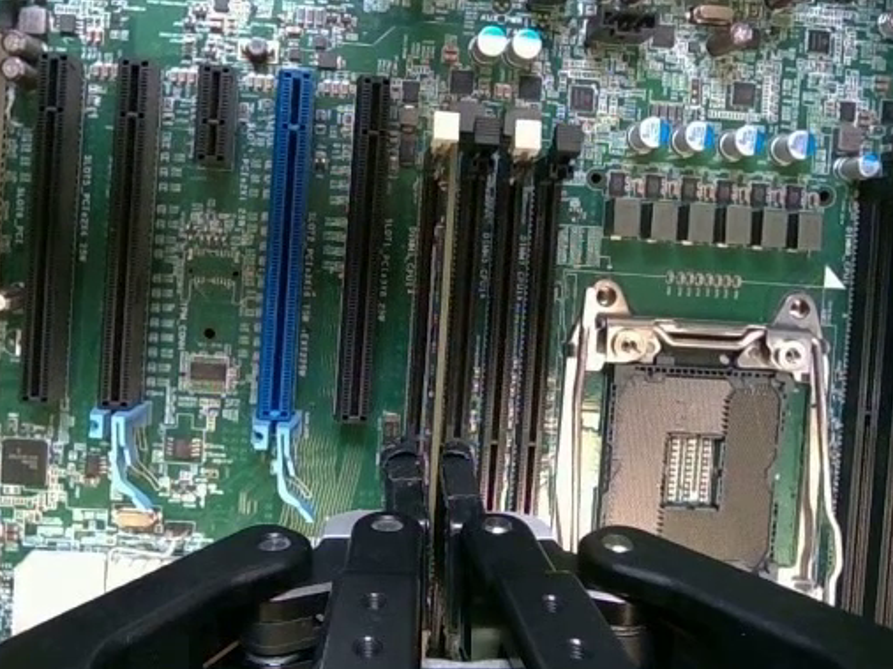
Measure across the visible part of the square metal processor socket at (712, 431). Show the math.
Physical size ~ 7.3 cm
Edges: (560, 423), (809, 437)
Apparent size = sqrt((809 - 560)**2 + (437 - 423)**2) = 249 px
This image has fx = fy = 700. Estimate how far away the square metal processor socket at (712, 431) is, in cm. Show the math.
Depth = focal length * physical size / apparent size = 700 * 7.3 / 249 = 20.5 cm
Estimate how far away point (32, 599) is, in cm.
17.7
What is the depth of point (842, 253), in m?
0.195
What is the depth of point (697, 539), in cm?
19.3
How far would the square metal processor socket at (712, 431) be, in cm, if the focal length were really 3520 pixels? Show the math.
Depth = focal length * physical size / apparent size = 3520 * 7.3 / 249 = 103.2 cm
